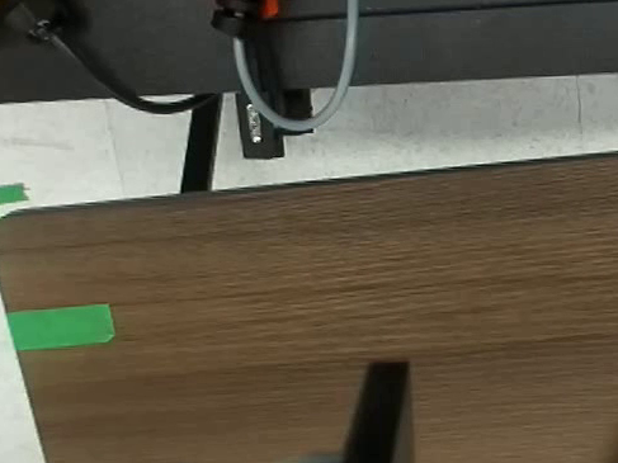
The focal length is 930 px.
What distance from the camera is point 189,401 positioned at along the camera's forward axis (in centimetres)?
59.2

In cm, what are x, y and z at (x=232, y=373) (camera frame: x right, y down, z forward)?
(-4.5, 8.7, 58.3)

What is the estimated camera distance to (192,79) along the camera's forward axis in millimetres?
521

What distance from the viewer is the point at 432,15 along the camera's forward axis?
0.487m

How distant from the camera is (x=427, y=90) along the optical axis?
118.0cm

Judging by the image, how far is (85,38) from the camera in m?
0.522

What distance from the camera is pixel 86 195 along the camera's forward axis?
131.0 centimetres

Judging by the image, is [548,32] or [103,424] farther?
[103,424]

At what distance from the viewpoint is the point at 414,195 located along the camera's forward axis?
0.537m

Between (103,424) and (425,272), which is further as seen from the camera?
(103,424)

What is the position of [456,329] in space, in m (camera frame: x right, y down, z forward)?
(0.088, 0.059, 0.554)

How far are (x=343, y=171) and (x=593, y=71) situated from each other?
74.3 centimetres

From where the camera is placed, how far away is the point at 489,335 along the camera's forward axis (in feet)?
1.813

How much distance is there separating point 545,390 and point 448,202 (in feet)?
0.439

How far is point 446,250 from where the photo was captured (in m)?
0.542

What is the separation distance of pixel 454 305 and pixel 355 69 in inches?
5.92

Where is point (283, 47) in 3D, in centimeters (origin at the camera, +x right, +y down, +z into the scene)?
(-1.1, -9.5, 50.4)

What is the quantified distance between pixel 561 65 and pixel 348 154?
734mm

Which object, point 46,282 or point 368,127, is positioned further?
point 368,127

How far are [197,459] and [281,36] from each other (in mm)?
270

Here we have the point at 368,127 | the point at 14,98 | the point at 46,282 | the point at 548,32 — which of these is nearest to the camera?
the point at 548,32

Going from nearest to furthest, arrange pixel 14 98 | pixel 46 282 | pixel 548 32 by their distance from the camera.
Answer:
pixel 548 32 < pixel 14 98 < pixel 46 282

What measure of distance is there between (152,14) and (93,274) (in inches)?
6.20
